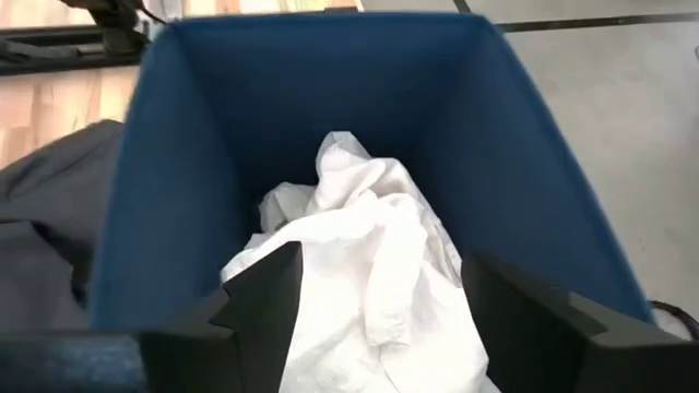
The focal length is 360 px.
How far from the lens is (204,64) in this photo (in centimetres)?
28.2

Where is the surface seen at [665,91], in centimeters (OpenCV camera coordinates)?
(159.7, -54.5, 177.6)

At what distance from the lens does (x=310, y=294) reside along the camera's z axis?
0.874 feet

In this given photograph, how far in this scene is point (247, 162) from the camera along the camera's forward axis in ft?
1.286

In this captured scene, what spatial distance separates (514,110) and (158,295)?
28.5 cm

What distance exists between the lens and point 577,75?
1743 mm

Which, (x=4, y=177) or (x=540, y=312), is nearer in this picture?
(x=540, y=312)

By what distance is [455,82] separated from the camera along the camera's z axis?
1.101 feet

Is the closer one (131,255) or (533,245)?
(131,255)

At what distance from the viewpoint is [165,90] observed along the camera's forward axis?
0.248 meters

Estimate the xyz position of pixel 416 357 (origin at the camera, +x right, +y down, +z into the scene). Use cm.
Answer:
(5.0, 12.2, 27.0)

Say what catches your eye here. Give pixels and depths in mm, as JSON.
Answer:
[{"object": "white garment", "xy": [371, 251], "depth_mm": 264}]

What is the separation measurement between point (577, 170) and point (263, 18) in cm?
24.8

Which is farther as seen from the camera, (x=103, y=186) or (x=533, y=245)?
(x=103, y=186)

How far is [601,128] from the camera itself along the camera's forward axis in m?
1.608

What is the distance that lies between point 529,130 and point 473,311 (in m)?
0.212

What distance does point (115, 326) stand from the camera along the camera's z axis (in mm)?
177

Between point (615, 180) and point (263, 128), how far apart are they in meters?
1.655
